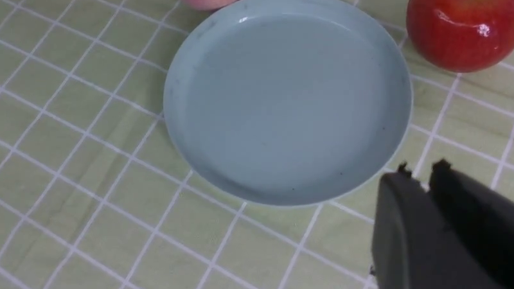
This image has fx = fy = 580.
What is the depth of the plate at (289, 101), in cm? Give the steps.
Actual span: about 18.8 cm
Edge pixels: (164, 92), (412, 105)
Span in the image = sqrt((412 - 164)^2 + (105 - 92)^2) = 248 px
Distance from the camera = focal length * actual span / span in the image = 580 * 18.8 / 248 = 44.0 cm
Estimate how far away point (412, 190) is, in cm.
10.1
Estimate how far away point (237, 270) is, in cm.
40.2
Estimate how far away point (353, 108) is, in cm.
44.5
